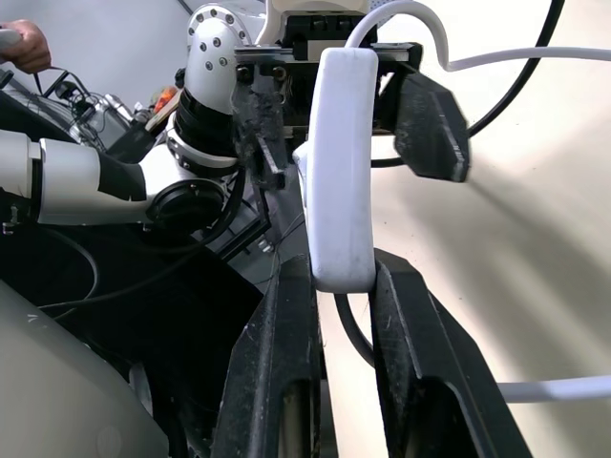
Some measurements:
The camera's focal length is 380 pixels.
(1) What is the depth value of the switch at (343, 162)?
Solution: Maybe 8.4 cm.
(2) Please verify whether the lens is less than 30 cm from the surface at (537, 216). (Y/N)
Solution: Y
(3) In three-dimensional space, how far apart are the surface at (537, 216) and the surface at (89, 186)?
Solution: I get 31.4 cm.
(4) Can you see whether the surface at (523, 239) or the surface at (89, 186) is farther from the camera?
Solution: The surface at (89, 186) is more distant.
